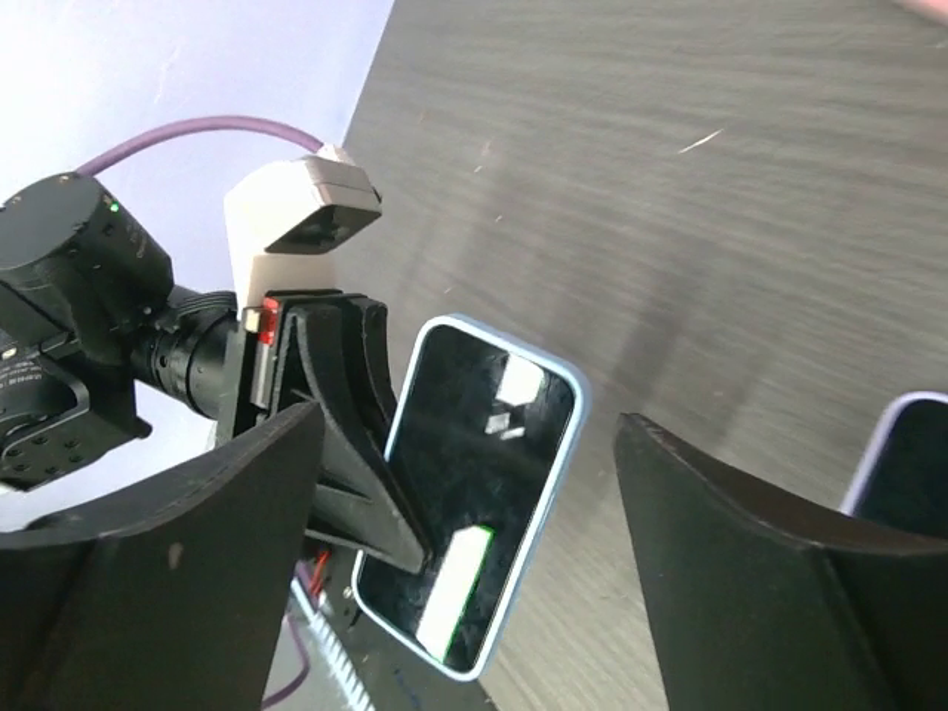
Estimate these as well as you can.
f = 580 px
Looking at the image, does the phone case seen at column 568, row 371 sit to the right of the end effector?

yep

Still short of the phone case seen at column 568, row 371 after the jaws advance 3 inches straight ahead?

nope

